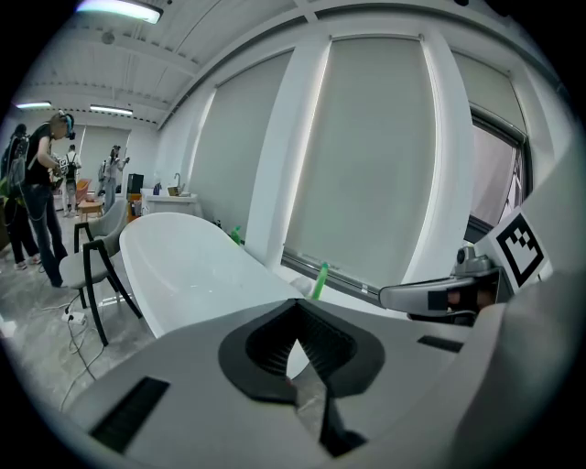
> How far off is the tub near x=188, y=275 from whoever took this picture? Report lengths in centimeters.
84.7 centimeters
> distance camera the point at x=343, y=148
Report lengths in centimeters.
70.1 centimeters
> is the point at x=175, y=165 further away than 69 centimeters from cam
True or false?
true
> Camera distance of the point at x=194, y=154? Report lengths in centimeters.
146.9 centimeters
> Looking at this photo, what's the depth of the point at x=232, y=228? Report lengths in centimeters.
119.9 centimeters
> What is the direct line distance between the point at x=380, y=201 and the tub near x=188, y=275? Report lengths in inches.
52.5 inches
